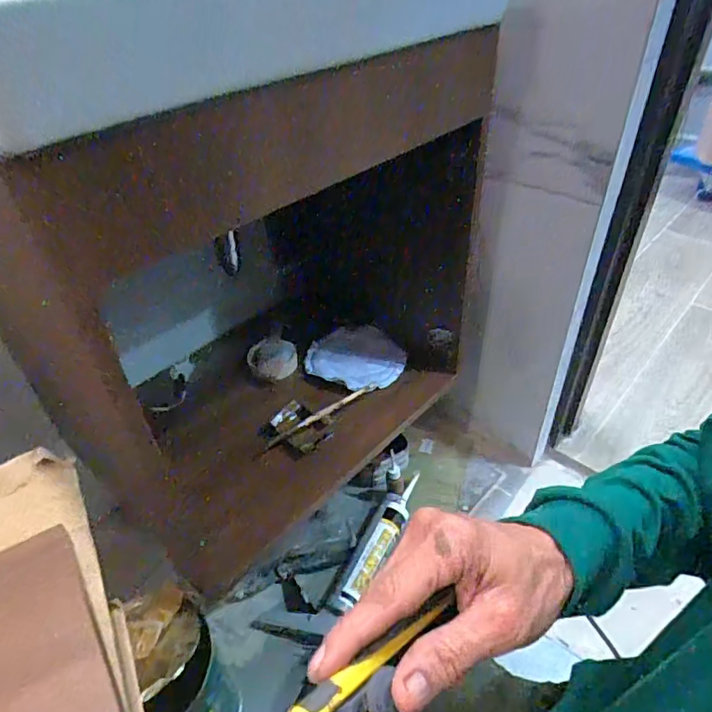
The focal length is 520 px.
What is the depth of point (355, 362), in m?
0.92
